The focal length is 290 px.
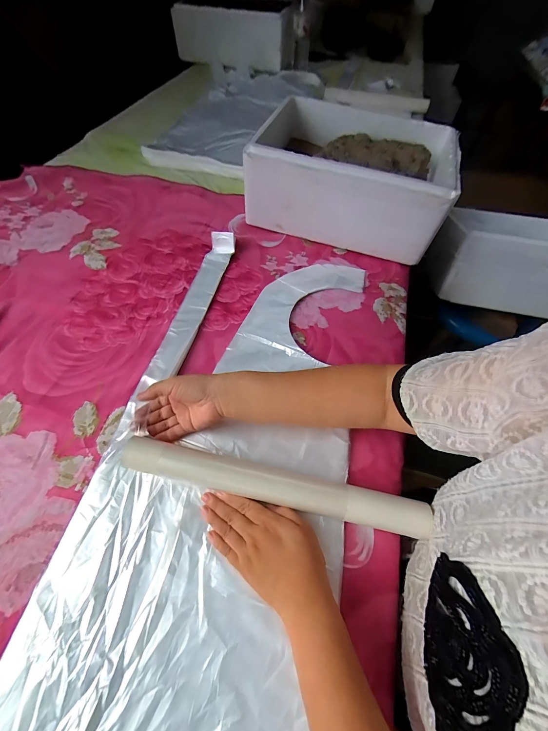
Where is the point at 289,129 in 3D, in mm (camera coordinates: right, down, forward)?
(35, -515, 625)

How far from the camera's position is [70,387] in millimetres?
423

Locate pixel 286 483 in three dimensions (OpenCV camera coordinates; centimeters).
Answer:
(1.5, 13.8, 33.4)

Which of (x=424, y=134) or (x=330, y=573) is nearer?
(x=330, y=573)

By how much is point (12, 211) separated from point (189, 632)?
2.767 ft

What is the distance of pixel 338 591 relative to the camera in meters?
0.306

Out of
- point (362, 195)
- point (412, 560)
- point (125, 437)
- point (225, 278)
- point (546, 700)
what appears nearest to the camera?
point (546, 700)

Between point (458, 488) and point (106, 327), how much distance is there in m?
0.536

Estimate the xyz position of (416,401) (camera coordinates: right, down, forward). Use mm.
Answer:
(141, 35, 282)

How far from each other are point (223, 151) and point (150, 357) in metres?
0.566

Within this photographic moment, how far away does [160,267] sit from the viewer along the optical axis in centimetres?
55.6

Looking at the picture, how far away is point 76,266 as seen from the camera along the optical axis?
551 millimetres

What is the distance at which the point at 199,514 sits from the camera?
1.124 ft

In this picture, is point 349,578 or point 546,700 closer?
point 546,700

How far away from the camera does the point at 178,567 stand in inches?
12.29

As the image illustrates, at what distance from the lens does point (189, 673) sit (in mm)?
273

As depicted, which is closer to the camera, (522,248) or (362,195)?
(362,195)

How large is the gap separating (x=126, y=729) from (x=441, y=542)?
0.332 m

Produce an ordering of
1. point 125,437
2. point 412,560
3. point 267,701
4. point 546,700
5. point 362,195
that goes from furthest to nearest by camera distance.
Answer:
1. point 362,195
2. point 125,437
3. point 412,560
4. point 267,701
5. point 546,700

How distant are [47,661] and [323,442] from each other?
1.154 feet

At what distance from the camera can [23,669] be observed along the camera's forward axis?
267mm

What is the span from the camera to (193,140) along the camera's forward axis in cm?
72.4

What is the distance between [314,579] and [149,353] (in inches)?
14.71
